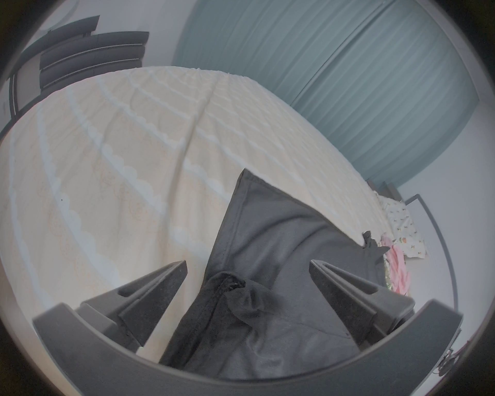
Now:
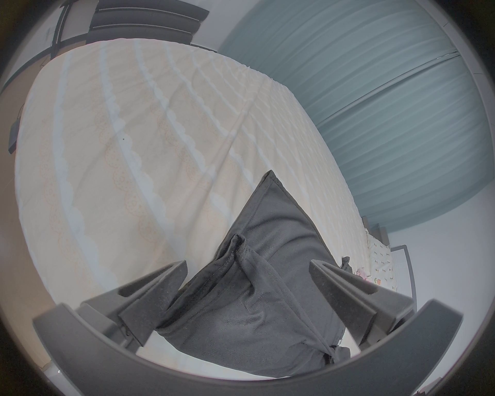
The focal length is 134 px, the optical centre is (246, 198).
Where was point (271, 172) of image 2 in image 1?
[245, 171]
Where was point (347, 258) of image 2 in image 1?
[368, 233]
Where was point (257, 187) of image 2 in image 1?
[233, 195]
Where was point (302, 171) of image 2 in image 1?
[288, 155]
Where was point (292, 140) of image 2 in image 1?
[266, 126]
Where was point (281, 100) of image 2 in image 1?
[243, 90]
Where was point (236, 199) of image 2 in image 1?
[205, 223]
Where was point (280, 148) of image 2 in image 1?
[254, 138]
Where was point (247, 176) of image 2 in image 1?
[215, 188]
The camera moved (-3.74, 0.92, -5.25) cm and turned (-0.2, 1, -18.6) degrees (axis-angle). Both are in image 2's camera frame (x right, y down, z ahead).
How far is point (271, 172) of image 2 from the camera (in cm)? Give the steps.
Match in image 1: (245, 171)
Lens distortion: small
Corrected for the turn = (245, 171) rotated by (0.2, -1, 18.6) degrees = (251, 171)
Disparity in x = 251 - 271 = -20 px
Pixels from centre = 251 - 246 = 5 px
Depth = (focal length · move right - pixels from centre · move ahead) / disparity = (134 · (-3.74) - 5 · (-5.25)) / (-20) = (-501.16 - (-26.25)) / (-20) = -474.91 / (-20) = 23.7 cm
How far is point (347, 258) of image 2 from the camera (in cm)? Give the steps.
Match in image 1: (368, 233)
Lens distortion: too large to triangulate
Depth ≈ 38.7 cm
